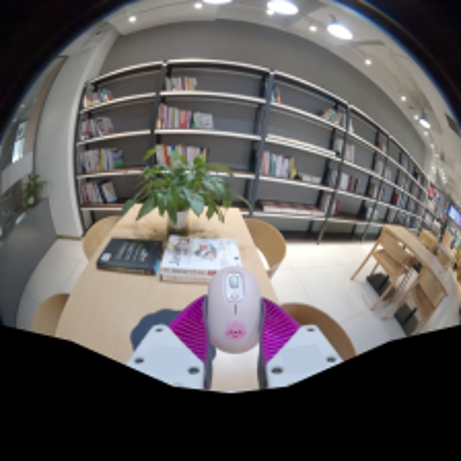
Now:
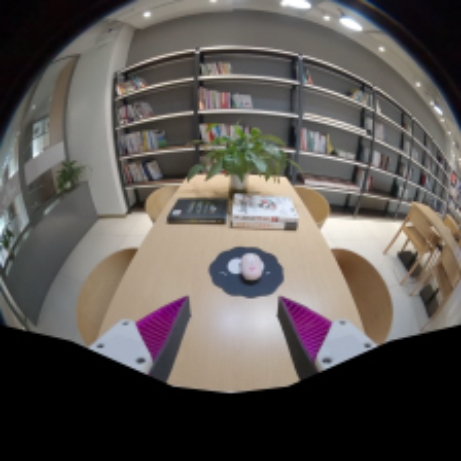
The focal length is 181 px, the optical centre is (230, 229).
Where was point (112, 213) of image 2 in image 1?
[69, 234]
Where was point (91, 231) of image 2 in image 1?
[50, 251]
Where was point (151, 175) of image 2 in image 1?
[105, 198]
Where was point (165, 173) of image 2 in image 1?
[120, 196]
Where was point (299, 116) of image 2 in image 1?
[262, 138]
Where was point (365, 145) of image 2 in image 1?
[332, 167]
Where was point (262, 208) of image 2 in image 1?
[199, 257]
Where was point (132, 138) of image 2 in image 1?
[90, 156]
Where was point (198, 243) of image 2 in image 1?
[123, 300]
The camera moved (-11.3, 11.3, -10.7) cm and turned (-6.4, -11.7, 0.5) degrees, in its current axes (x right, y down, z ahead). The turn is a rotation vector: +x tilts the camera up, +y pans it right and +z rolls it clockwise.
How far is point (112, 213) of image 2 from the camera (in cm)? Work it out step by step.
In image 1: (69, 234)
Lens distortion: too large to triangulate
Depth ≈ 226.2 cm
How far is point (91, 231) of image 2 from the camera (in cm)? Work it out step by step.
In image 1: (50, 251)
Lens distortion: too large to triangulate
Depth ≈ 202.1 cm
